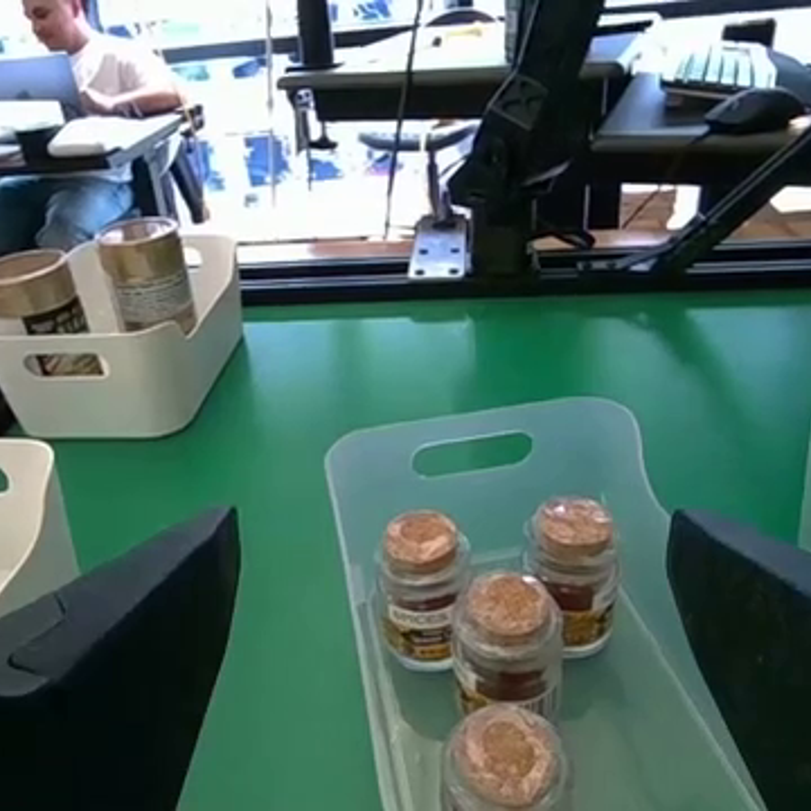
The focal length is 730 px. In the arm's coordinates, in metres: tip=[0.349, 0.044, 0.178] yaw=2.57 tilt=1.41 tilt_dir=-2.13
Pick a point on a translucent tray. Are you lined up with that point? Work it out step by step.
Translucent tray: pixel (643, 731)
Spot straight below the gripper: below the picture
Error right in the picture ≈ 0.080 m
Error up in the picture ≈ 0.100 m
Picture right, in the arm's axes = (cos(yaw), sin(yaw)) = (cos(2.57), sin(2.57)) = (-0.841, 0.541)
Picture up, in the arm's axes = (-sin(yaw), cos(yaw)) = (-0.541, -0.841)
Move = error right × picture right + error up × picture up = 0.080 × (-0.841, 0.541) + 0.100 × (-0.541, -0.841) = (-0.121, -0.041) m
Goal = tip + move = (0.349, 0.044) + (-0.121, -0.041) = (0.228, 0.003) m
Length of the move = √((-0.121)² + (-0.041)²) = 0.128 m
Lined up (within 0.02 m)? 0.128 ≥ 0.02, so no
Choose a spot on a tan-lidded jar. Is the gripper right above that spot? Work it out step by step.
Tan-lidded jar: pixel (422, 544)
Spot straight below the gripper: below the picture
Error right in the picture ≈ 0.000 m
Error up in the picture ≈ 0.138 m
Picture right, in the arm's axes = (cos(yaw), sin(yaw)) = (cos(2.57), sin(2.57)) = (-0.841, 0.541)
Picture up, in the arm's axes = (-sin(yaw), cos(yaw)) = (-0.541, -0.841)
Move = error right × picture right + error up × picture up = 0.000 × (-0.841, 0.541) + 0.138 × (-0.541, -0.841) = (-0.075, -0.116) m
Goal = tip + move = (0.349, 0.044) + (-0.075, -0.116) = (0.274, -0.072) m
Length of the move = √((-0.075)² + (-0.116)²) = 0.138 m
Lined up (within 0.02 m)? 0.138 ≥ 0.02, so no
